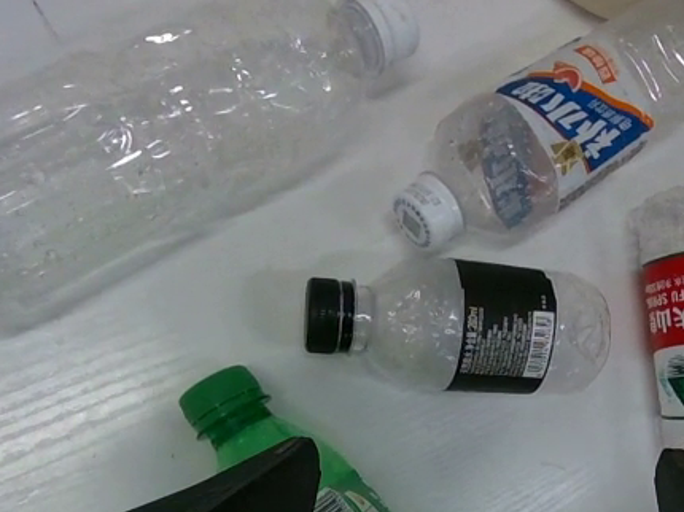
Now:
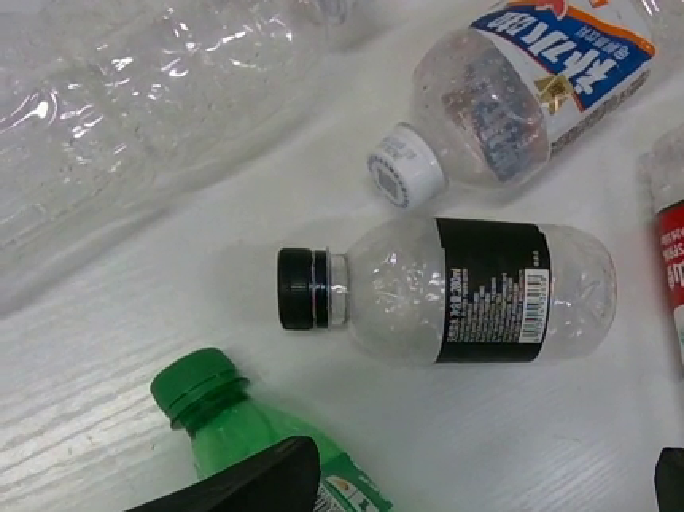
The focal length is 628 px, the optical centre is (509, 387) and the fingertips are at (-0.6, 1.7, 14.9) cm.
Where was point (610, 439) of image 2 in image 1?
[591, 468]
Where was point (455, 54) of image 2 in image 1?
[480, 114]
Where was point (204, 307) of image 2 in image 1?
[232, 326]
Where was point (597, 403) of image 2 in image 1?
[581, 434]
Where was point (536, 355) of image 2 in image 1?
[536, 388]
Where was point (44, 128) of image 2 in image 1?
[103, 155]
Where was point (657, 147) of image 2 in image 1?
[646, 205]
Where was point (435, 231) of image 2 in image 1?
[454, 271]
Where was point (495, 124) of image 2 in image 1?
[502, 175]
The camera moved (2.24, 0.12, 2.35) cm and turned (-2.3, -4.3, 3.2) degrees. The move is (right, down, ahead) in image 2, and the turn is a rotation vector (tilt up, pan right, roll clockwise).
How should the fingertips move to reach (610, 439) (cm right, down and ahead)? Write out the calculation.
In image 1: (591, 468)
Lens distortion: small
Corrected for the turn = (591, 468) rotated by (2.3, 4.3, -3.2) degrees = (643, 437)
Shift in x = 643 - 610 = 33 px
Pixels from centre = 643 - 509 = 134 px
Depth = (focal length * move right - pixels from centre * move ahead) / shift = (628 * 2.24 - 134 * 2.35) / 33 = (1406.72 - 314.9) / 33 = 1091.82 / 33 = 33.1 cm
Right of the camera = (x - centre x) * depth / focal length = (610 - 509) * 33.1 / 628 = 5.3 cm
Down from the camera = (y - centre y) * depth / focal length = (439 - 387) * 33.1 / 628 = 2.7 cm
Offset = (right, down, depth) - fingertips = (5.3, 2.7, 33.1) - (-0.6, 1.7, 14.9) = (5.9, 1.0, 18.2) cm
Is that point where the fingertips would close? no
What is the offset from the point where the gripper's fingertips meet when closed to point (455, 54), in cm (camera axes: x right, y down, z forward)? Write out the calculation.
In image 1: (480, 114)
Lens distortion: small
Corrected for the turn = (480, 114) rotated by (2.3, 4.3, -3.2) degrees = (511, 85)
Shift in x = 511 - 455 = 56 px
Pixels from centre = 511 - 509 = 2 px
Depth = (focal length * move right - pixels from centre * move ahead) / shift = (628 * 2.24 - 2 * 2.35) / 56 = (1406.72 - 4.7) / 56 = 1402.02 / 56 = 25.0 cm
Right of the camera = (x - centre x) * depth / focal length = (455 - 509) * 25.0 / 628 = -2.1 cm
Down from the camera = (y - centre y) * depth / focal length = (54 - 387) * 25.0 / 628 = -13.3 cm
Offset = (right, down, depth) - fingertips = (-2.1, -13.3, 25.0) - (-0.6, 1.7, 14.9) = (-1.5, -15.0, 10.1) cm
Is that point where the fingertips would close? no
